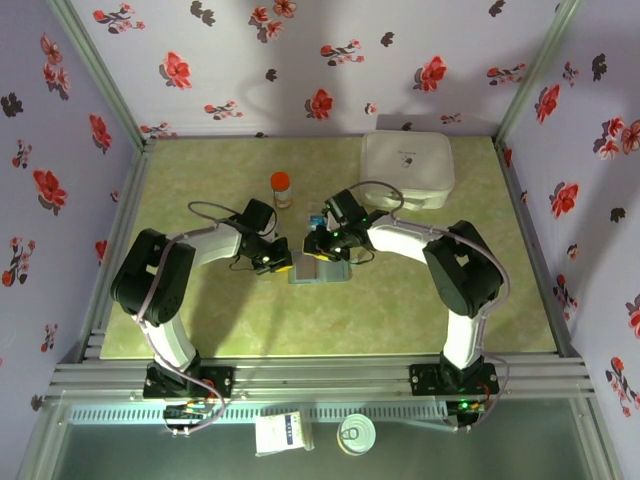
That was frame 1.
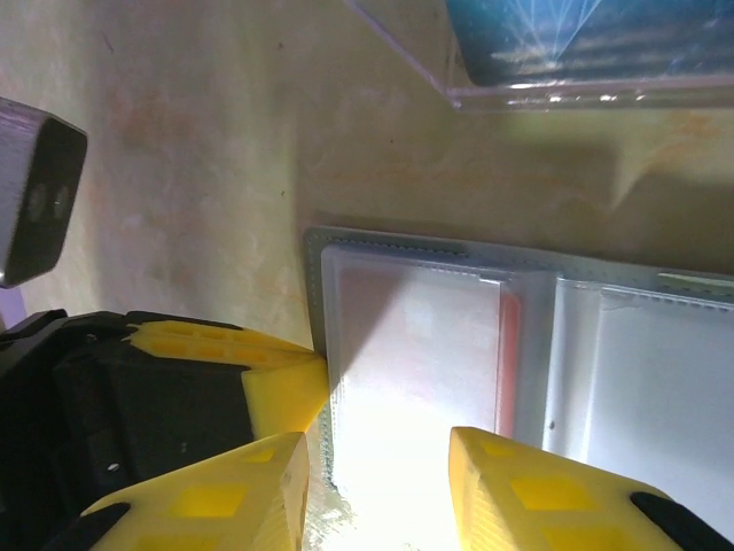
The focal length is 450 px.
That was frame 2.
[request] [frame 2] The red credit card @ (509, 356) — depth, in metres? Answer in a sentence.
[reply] Measured from the camera, the red credit card @ (509, 356) is 0.107 m away.
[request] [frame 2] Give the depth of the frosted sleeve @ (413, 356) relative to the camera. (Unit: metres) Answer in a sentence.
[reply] By my estimate, the frosted sleeve @ (413, 356) is 0.125 m from the camera.
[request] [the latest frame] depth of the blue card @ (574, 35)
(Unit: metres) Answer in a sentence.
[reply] The picture puts the blue card @ (574, 35) at a depth of 0.076 m.
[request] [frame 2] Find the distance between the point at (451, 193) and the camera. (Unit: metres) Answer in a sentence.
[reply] The distance between the lens and the point at (451, 193) is 0.117 m.
